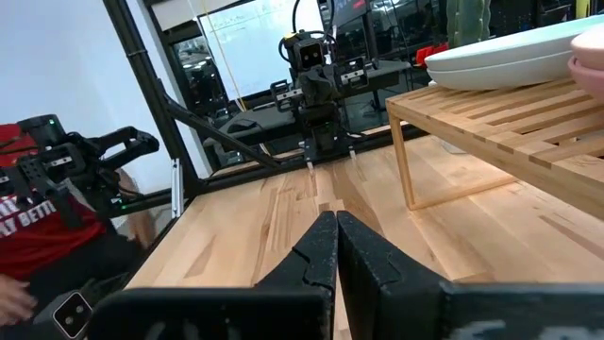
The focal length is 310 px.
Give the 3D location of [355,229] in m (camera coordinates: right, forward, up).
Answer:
(0.014, 0.088, -0.016)

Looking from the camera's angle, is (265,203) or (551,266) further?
(265,203)

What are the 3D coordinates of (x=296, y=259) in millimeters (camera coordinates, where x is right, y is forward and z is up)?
(-3, 69, -20)

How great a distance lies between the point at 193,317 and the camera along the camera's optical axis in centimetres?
3.6

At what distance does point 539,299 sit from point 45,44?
252.6 cm

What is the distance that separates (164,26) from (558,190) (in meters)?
3.748

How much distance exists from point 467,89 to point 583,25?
0.490 feet

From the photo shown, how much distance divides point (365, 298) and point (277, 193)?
0.601 meters

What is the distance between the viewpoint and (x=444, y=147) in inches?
25.33

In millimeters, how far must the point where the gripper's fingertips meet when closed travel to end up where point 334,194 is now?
476

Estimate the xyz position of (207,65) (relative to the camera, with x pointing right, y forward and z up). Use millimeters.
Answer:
(-1081, 3258, 1137)

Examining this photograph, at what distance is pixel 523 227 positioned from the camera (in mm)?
358

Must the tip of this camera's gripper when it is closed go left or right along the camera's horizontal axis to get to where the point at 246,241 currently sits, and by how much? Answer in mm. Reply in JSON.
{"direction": "left", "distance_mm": 113}

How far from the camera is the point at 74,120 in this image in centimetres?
194.9

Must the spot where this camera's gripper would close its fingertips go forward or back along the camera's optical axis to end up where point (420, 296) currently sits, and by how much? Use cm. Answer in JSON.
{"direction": "back", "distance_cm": 6.5}

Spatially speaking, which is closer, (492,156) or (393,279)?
(393,279)

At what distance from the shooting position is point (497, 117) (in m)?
0.229

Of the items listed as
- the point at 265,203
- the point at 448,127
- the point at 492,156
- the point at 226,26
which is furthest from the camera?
the point at 226,26

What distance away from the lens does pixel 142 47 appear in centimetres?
68.6

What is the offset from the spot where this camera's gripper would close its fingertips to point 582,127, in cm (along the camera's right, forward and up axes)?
(14.9, 6.7, 4.5)

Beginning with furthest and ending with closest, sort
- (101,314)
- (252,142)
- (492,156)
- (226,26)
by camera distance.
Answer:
(226,26) → (252,142) → (492,156) → (101,314)

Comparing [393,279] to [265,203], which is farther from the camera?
[265,203]

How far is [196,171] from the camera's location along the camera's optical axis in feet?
2.644

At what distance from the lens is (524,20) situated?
6.981ft

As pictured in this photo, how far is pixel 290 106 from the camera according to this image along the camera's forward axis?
58.8 cm

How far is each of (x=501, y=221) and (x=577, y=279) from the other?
10.8cm

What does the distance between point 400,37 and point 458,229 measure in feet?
11.035
